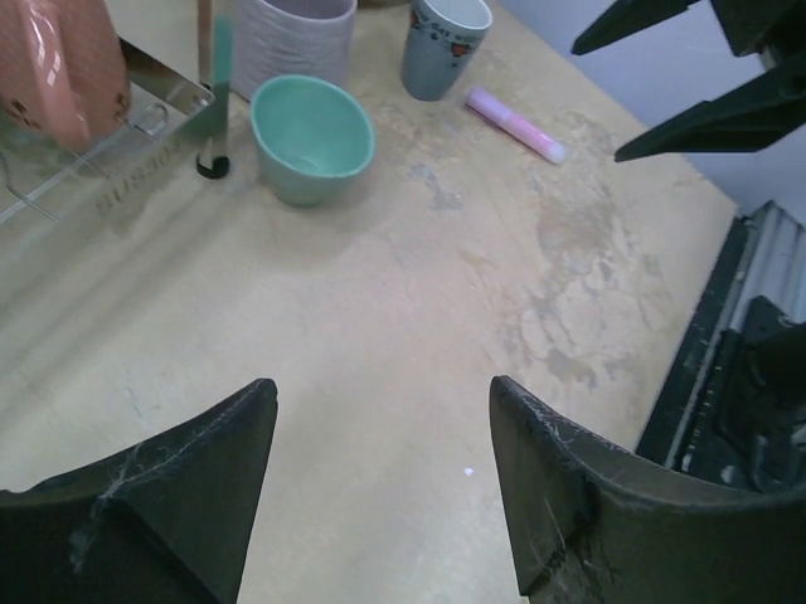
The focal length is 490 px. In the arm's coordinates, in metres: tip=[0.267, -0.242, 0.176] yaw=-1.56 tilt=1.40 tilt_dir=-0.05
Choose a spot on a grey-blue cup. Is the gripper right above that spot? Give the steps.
Grey-blue cup: pixel (446, 28)
Going straight down, the gripper lands at: (301, 493)
Offset right in the image ≈ 0.068 m
Offset up in the image ≈ 0.360 m
Image right, in the arm's axes = (cos(yaw), sin(yaw)) = (cos(-1.56), sin(-1.56)) = (0.011, -1.000)
Image up, in the arm's axes = (-sin(yaw), cos(yaw)) = (1.000, 0.011)
Move = offset right × image right + offset up × image up = 0.068 × (0.011, -1.000) + 0.360 × (1.000, 0.011) = (0.361, -0.064) m
New position = tip + move = (0.267, -0.242) + (0.361, -0.064) = (0.628, -0.306) m
Length of the move = √(0.361² + (-0.064)²) = 0.367 m
Lined up (within 0.02 m)? 0.367 ≥ 0.02, so no
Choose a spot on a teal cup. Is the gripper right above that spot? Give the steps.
Teal cup: pixel (315, 137)
Going straight down, the gripper lands at: (301, 493)
Offset right in the image ≈ -0.022 m, after correcting for the viewing angle (in raw pixels, the point is right of the landing spot)
Offset up in the image ≈ 0.257 m
Image right, in the arm's axes = (cos(yaw), sin(yaw)) = (cos(-1.56), sin(-1.56)) = (0.011, -1.000)
Image up, in the arm's axes = (-sin(yaw), cos(yaw)) = (1.000, 0.011)
Move = offset right × image right + offset up × image up = -0.022 × (0.011, -1.000) + 0.257 × (1.000, 0.011) = (0.257, 0.025) m
New position = tip + move = (0.267, -0.242) + (0.257, 0.025) = (0.524, -0.217) m
Length of the move = √(0.257² + 0.025²) = 0.258 m
Lined up (within 0.02 m)? 0.258 ≥ 0.02, so no
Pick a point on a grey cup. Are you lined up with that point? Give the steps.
Grey cup: pixel (283, 37)
Going straight down, the gripper lands at: (301, 493)
Offset right in the image ≈ -0.058 m
Offset up in the image ≈ 0.294 m
Image right, in the arm's axes = (cos(yaw), sin(yaw)) = (cos(-1.56), sin(-1.56)) = (0.011, -1.000)
Image up, in the arm's axes = (-sin(yaw), cos(yaw)) = (1.000, 0.011)
Move = offset right × image right + offset up × image up = -0.058 × (0.011, -1.000) + 0.294 × (1.000, 0.011) = (0.293, 0.061) m
New position = tip + move = (0.267, -0.242) + (0.293, 0.061) = (0.560, -0.181) m
Length of the move = √(0.293² + 0.061²) = 0.299 m
Lined up (within 0.02 m)? 0.299 ≥ 0.02, so no
